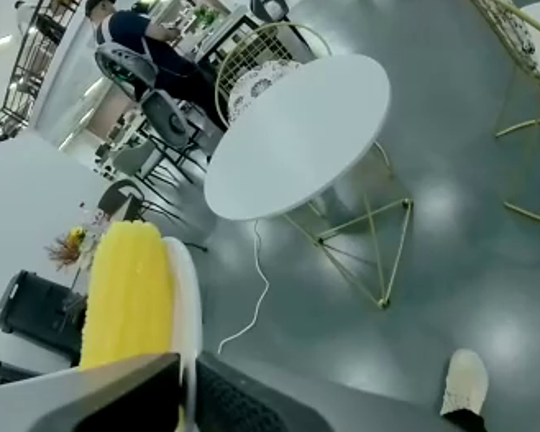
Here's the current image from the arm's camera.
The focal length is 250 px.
[request] which is nearer, the corn @ 123,293 or the table @ 301,133
[reply] corn
[request] which is nearer, the surface at 13,329 or the surface at 43,168
[reply] surface at 13,329
[request] which is nearer, the surface at 302,74 or the surface at 43,74
[reply] surface at 302,74
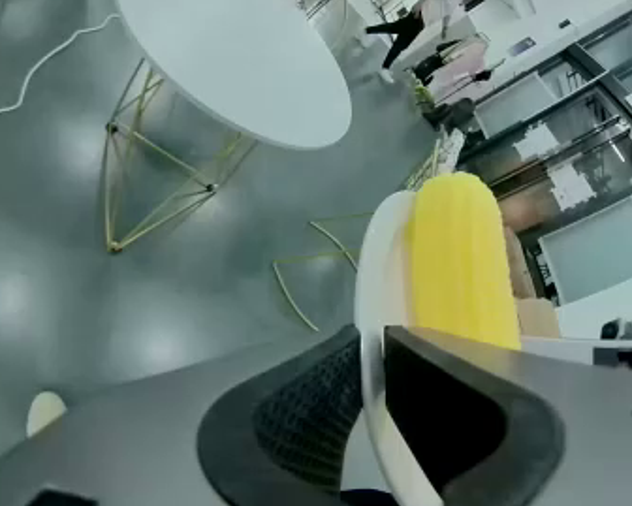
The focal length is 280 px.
[request] which is nearer, the corn @ 458,262 or the surface at 591,236
[reply] corn @ 458,262
[request] which is nearer, the surface at 363,94 or the surface at 324,237
[reply] surface at 324,237
[request] which is nearer, the surface at 247,313 or the surface at 503,145
[reply] surface at 247,313
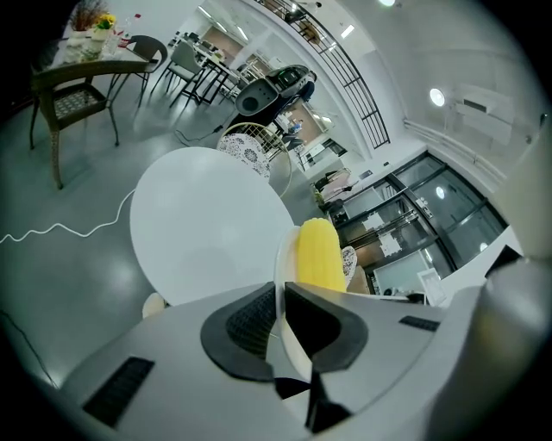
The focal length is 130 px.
[request] which is nearer, the surface at 360,181 or the surface at 211,107
[reply] surface at 211,107
[request] which is nearer, the surface at 179,201 or the surface at 334,107
[reply] surface at 179,201
[request] which is nearer, the surface at 205,250 or the surface at 194,177
[reply] surface at 205,250
